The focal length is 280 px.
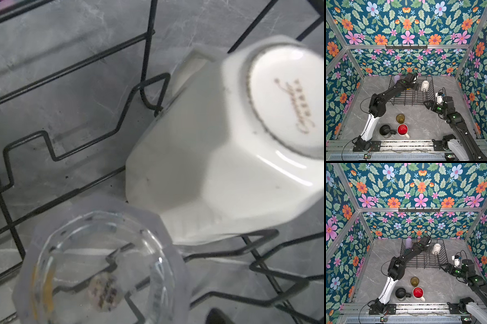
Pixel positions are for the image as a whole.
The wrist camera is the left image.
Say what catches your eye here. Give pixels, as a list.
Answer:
- faceted clear glass (105, 259)

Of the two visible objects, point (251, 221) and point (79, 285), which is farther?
point (251, 221)

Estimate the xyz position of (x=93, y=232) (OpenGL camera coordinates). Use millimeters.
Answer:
(-28, -26, -106)

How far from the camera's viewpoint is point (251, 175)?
114 millimetres

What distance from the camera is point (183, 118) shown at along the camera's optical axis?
0.426 ft

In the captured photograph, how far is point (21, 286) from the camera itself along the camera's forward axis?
94 millimetres

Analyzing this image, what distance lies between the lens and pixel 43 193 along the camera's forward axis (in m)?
0.209

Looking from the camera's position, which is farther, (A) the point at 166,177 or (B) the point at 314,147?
(A) the point at 166,177

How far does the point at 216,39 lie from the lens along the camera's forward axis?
0.303 m

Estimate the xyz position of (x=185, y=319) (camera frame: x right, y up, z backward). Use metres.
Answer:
(0.007, -0.055, -0.109)

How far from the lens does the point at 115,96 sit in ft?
0.832

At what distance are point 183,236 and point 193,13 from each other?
22.8 centimetres

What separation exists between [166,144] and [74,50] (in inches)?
6.73

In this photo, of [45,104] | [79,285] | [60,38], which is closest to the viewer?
[79,285]

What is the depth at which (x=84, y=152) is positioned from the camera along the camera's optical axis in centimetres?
22.9

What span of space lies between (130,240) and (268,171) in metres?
0.055

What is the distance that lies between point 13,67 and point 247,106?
21.5cm

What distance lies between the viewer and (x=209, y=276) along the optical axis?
232 millimetres
